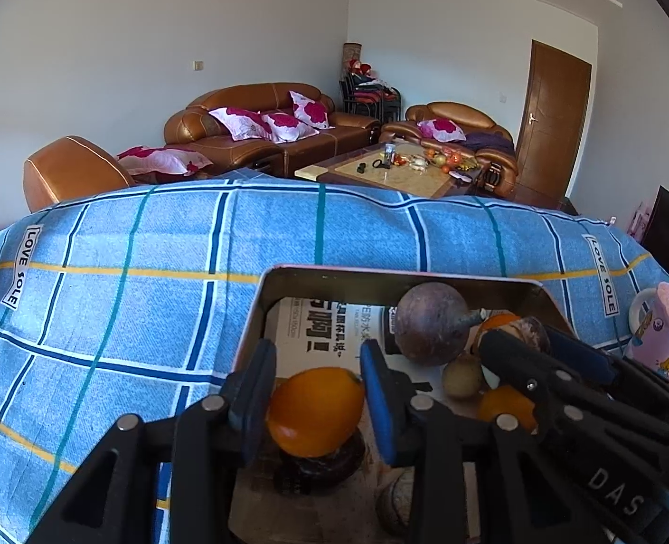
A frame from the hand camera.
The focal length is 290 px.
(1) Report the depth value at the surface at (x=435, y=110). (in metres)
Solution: 3.066 metres.
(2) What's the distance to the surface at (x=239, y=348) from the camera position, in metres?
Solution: 0.121 metres.
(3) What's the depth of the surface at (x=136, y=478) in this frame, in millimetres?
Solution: 45 millimetres.
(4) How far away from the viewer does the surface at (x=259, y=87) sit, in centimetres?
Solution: 229.3 centimetres.
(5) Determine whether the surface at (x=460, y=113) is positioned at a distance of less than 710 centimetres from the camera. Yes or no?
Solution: Yes.
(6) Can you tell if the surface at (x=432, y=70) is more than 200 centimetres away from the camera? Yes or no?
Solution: Yes.
